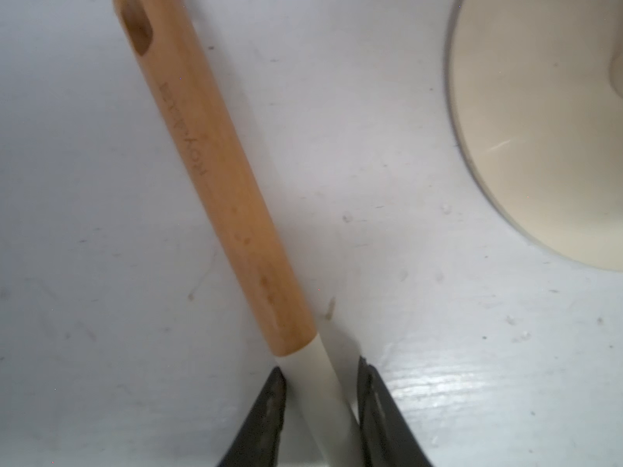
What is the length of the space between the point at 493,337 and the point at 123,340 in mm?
134

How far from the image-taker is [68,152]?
9.5 centimetres

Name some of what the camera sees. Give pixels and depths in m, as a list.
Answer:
- skimmer (224, 181): 0.081 m

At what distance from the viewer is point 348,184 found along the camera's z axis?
9.5cm

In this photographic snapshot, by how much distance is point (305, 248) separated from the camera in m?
0.096

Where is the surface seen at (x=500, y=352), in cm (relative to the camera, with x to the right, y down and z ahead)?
(7.0, 4.1, 9.5)

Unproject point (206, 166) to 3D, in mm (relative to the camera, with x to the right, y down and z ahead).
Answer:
(-31, -19, 80)

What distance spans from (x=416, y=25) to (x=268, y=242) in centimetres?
9.1

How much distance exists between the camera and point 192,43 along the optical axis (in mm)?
81

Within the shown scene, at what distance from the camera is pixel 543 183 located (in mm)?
92

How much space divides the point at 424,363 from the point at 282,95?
10.5cm

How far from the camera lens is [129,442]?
0.097 meters

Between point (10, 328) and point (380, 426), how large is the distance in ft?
0.414

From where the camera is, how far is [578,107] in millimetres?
91

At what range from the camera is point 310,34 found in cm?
9.4
